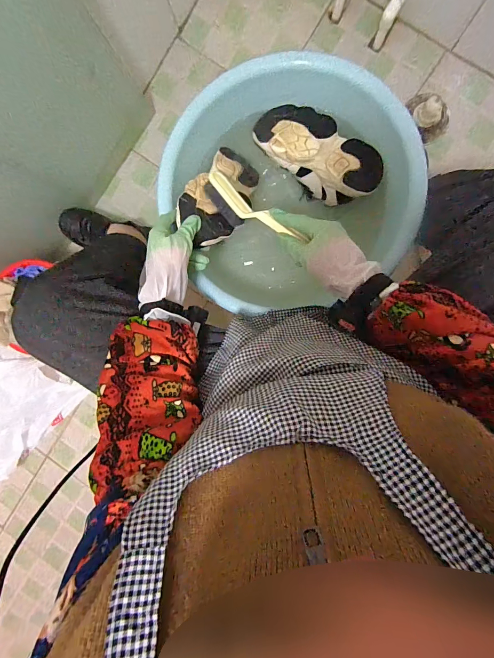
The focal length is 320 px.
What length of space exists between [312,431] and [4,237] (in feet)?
2.68

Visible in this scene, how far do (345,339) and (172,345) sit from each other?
0.774 feet

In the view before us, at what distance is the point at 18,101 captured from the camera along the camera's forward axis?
1.942ft

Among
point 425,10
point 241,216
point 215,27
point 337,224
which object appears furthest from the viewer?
point 215,27

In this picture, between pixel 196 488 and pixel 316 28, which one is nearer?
pixel 196 488

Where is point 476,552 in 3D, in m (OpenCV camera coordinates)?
(0.128, 0.125, 0.176)

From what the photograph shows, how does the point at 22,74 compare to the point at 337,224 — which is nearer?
the point at 337,224

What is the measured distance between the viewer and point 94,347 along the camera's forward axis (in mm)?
446

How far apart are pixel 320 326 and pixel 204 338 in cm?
19.1

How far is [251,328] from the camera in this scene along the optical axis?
477mm

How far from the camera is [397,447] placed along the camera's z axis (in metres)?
0.22

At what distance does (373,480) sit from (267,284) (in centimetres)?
49.5

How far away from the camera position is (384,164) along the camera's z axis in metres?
0.56

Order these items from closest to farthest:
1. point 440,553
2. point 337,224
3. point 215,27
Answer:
point 440,553
point 337,224
point 215,27

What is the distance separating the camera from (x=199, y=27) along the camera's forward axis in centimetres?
82.9

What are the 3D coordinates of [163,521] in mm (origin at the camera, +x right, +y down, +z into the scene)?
(-61, 141, 231)

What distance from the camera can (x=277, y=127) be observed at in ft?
1.90

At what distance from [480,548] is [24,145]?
2.951ft

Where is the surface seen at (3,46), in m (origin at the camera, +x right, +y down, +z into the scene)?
(-0.408, -0.474, 0.528)

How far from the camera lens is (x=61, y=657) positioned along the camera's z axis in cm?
18.6

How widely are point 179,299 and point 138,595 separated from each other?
33.5 centimetres

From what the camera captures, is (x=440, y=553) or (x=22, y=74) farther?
(x=22, y=74)

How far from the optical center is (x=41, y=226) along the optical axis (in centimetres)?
77.8
